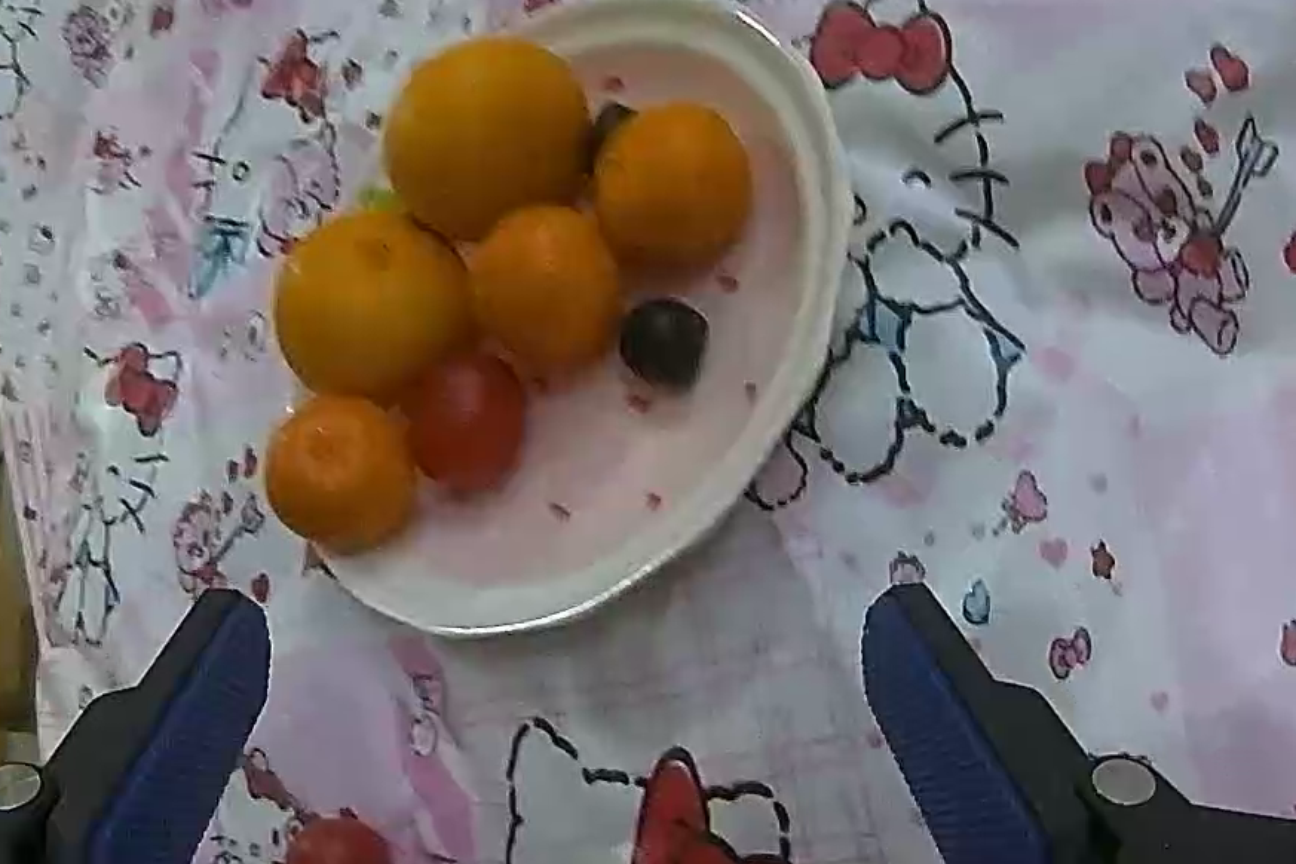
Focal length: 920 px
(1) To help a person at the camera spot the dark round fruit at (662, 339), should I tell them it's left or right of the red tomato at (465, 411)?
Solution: Right.
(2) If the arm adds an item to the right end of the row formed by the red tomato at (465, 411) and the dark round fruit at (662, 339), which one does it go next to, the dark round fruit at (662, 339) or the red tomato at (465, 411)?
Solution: The dark round fruit.
